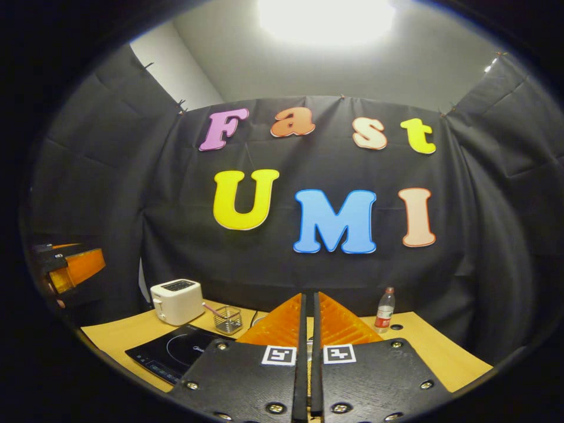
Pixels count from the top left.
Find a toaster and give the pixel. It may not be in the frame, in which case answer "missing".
<177, 301>
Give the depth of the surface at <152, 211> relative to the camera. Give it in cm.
approx. 89.9 cm
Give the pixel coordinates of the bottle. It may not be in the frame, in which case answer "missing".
<383, 310>
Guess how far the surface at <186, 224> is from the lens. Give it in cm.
approx. 89.4 cm
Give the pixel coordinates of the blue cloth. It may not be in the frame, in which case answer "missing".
missing
